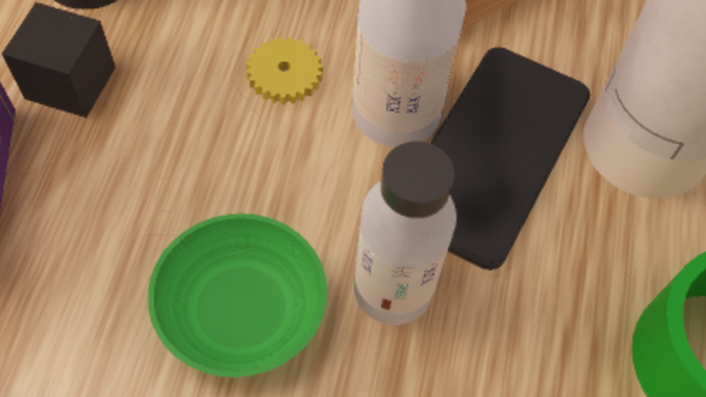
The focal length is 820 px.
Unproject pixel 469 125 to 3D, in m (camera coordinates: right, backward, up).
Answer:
(0.069, -0.488, 0.042)

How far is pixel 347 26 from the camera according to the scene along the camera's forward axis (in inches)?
20.98

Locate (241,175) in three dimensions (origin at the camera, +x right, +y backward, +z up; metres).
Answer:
(-0.064, -0.473, 0.013)

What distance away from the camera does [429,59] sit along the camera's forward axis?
42.3cm

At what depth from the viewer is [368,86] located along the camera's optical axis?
17.82 inches

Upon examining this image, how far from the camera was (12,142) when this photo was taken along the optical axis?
1.566ft

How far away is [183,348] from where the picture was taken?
0.401 meters

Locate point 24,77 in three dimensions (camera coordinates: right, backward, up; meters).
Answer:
(-0.186, -0.472, 0.068)

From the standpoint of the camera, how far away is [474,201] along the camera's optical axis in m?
0.461

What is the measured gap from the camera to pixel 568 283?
447 mm

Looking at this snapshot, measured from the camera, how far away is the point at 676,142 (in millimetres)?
431

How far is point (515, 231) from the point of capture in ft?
1.485
